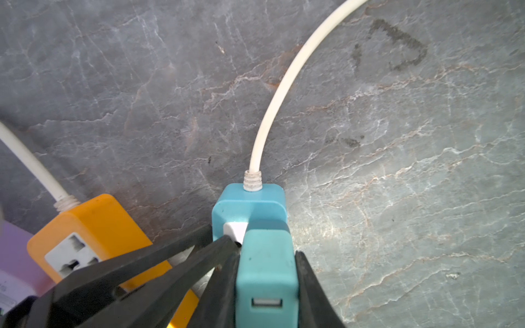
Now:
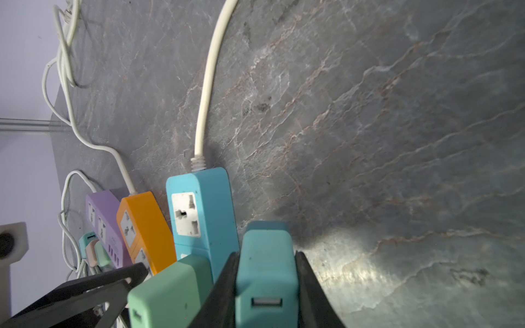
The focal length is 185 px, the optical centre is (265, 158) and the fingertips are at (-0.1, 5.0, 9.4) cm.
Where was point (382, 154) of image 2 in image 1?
[435, 206]
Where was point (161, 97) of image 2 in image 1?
[168, 60]
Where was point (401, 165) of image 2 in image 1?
[443, 215]
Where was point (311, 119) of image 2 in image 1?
[395, 169]
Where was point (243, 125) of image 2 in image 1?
[322, 152]
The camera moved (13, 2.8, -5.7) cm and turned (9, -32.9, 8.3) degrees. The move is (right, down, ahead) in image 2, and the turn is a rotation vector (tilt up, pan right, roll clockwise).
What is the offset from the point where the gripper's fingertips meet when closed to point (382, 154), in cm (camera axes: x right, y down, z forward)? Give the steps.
Match in image 1: (435, 206)
Lens distortion: small
Without the rotation = (435, 206) rotated by (-9, 32.9, -8.3) degrees = (1105, 281)
Parallax in x = 1105 − 382 = 723 px
Pixels from centre = 1105 − 265 = 840 px
Depth = (focal length × move right − pixels from centre × move ahead) ÷ parallax = (185 × 13 − 840 × (-5.7)) ÷ 723 = (2405 − (-4788)) ÷ 723 = 7193 ÷ 723 = 9.9 cm
Right of the camera = (x − centre x) × depth ÷ focal length = (382 − 265) × 9.9 ÷ 185 = 6.3 cm
Down from the camera = (y − centre y) × depth ÷ focal length = (154 − 158) × 9.9 ÷ 185 = -0.2 cm
Offset = (right, down, depth) − fingertips = (6.3, -0.2, 9.9) − (-0.1, 5.0, 9.4) = (6.4, -5.2, 0.5) cm
Between the fingers? no
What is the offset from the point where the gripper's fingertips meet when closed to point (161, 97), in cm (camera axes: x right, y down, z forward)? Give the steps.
Match in image 1: (168, 60)
Lens distortion: small
Without the rotation = (168, 60) rotated by (-9, 32.9, -8.3) degrees = (275, 109)
Parallax in x = 275 − 161 = 114 px
Pixels from centre = 275 − 265 = 10 px
Depth = (focal length × move right − pixels from centre × move ahead) ÷ parallax = (185 × 13 − 10 × (-5.7)) ÷ 114 = (2405 − (-57)) ÷ 114 = 2462 ÷ 114 = 21.6 cm
Right of the camera ≈ -12.1 cm
Down from the camera ≈ -6.6 cm
Offset = (right, down, depth) − fingertips = (-12.1, -6.6, 21.6) − (-0.1, 5.0, 9.4) = (-12.0, -11.6, 12.2) cm
Between the fingers? no
